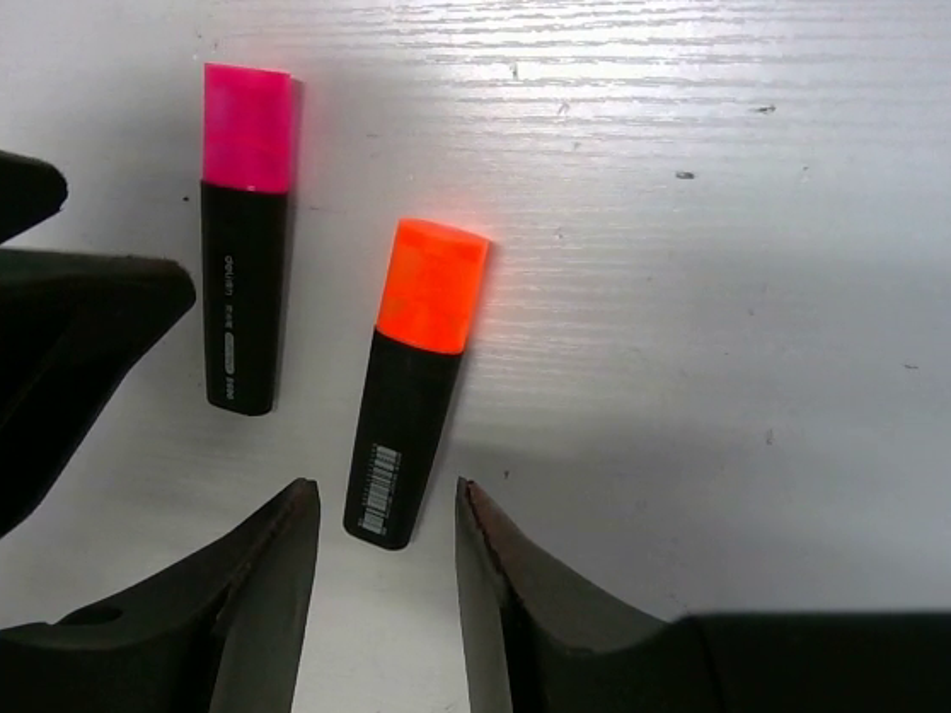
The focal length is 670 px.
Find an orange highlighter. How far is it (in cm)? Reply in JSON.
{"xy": [438, 263], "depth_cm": 18.2}
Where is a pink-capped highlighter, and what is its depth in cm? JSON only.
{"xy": [249, 101], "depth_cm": 18.4}
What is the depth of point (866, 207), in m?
0.157
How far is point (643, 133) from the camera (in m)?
0.168
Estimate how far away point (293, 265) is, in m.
0.211
